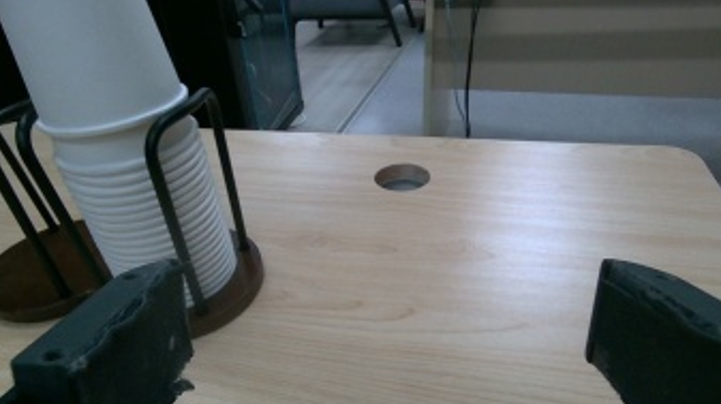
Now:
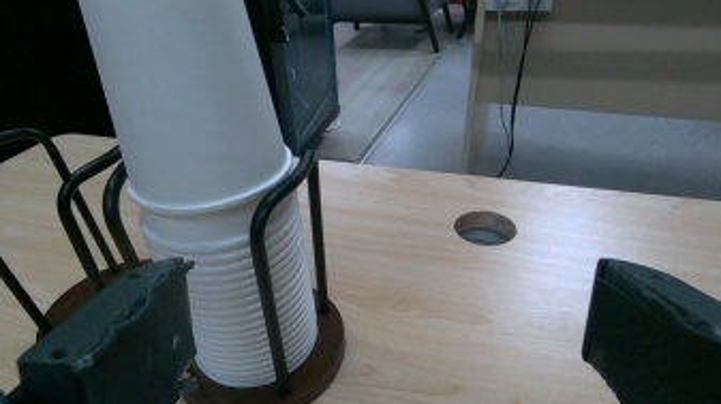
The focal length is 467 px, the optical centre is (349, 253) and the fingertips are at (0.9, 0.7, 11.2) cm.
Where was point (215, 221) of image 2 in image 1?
[112, 143]
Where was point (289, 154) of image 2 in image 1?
[185, 89]
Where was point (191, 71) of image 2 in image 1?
[76, 5]
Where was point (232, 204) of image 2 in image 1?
[126, 125]
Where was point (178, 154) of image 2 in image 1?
[73, 81]
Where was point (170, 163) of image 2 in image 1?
[66, 89]
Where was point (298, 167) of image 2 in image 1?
[189, 98]
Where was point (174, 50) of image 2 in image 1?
out of view
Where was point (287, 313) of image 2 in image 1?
[196, 238]
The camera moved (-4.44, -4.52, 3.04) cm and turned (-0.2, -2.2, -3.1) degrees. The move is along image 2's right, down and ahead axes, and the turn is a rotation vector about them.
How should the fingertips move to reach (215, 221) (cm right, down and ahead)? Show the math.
Same point in image 1: (112, 143)
Lens distortion: small
With the camera's turn undone = (112, 143) rotated by (0.2, 2.2, 3.1) degrees = (140, 131)
Parallax in y = 131 - 221 = -90 px
Pixels from centre = 131 - 253 = -122 px
Depth = (focal length * move down - pixels from centre * move ahead) / parallax = (467 * (-4.52) - (-122) * 3.04) / (-90) = (-2110.84 - (-370.88)) / (-90) = -1739.96 / (-90) = 19.3 cm
Right of the camera = (x - centre x) * depth / focal length = (215 - 349) * 19.3 / 467 = -5.5 cm
Down from the camera = (y - centre y) * depth / focal length = (221 - 253) * 19.3 / 467 = -1.3 cm
From the fingertips = (right, down, depth) - fingertips = (-5.5, -1.3, 19.3) - (0.9, 0.7, 11.2) = (-6.4, -2.0, 8.1) cm
Would the fingertips close on that exact spot? no
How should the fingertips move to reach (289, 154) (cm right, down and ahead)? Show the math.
Same point in image 1: (185, 89)
Lens distortion: small
With the camera's turn undone = (185, 89) rotated by (0.2, 2.2, 3.1) degrees = (214, 81)
Parallax in x = 214 - 289 = -75 px
Pixels from centre = 214 - 349 = -135 px
Depth = (focal length * move right - pixels from centre * move ahead) / parallax = (467 * (-4.44) - (-135) * 3.04) / (-75) = (-2073.48 - (-410.4)) / (-75) = -1663.08 / (-75) = 22.2 cm
Right of the camera = (x - centre x) * depth / focal length = (289 - 349) * 22.2 / 467 = -2.9 cm
Down from the camera = (y - centre y) * depth / focal length = (154 - 253) * 22.2 / 467 = -4.7 cm
From the fingertips = (right, down, depth) - fingertips = (-2.9, -4.7, 22.2) - (0.9, 0.7, 11.2) = (-3.8, -5.4, 11.0) cm
Would the fingertips close on that exact spot? no
